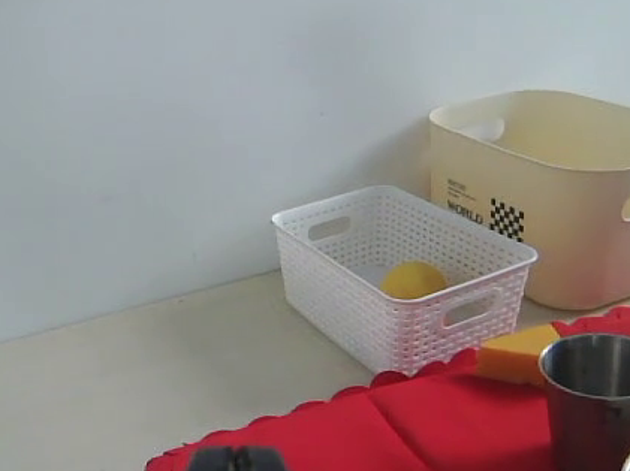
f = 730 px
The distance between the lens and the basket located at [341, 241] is 76.5 centimeters.
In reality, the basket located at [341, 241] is 22.3 centimeters wide.
